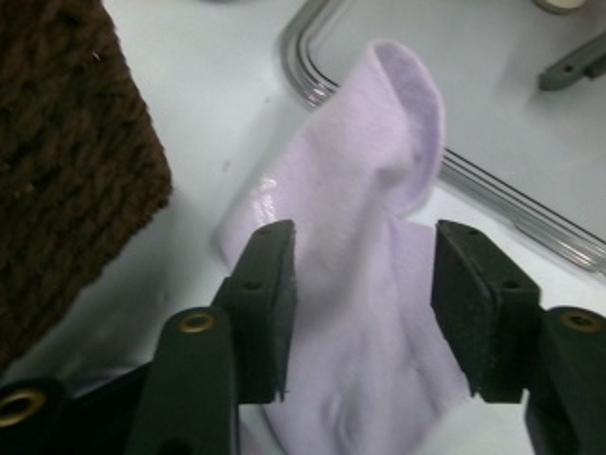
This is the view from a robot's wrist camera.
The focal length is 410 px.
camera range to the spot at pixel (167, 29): 181 millimeters.
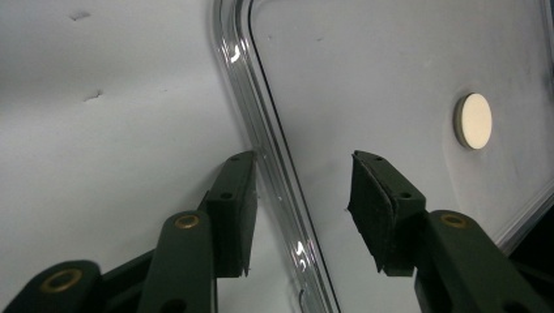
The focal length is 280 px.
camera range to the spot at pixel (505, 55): 211 millimeters.
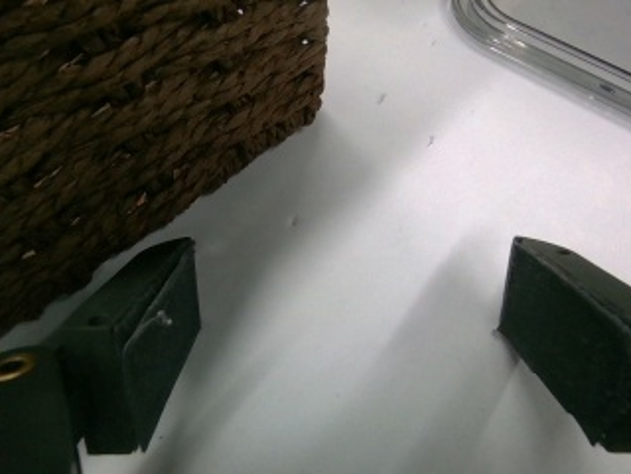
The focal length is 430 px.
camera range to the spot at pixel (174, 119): 93 millimeters.
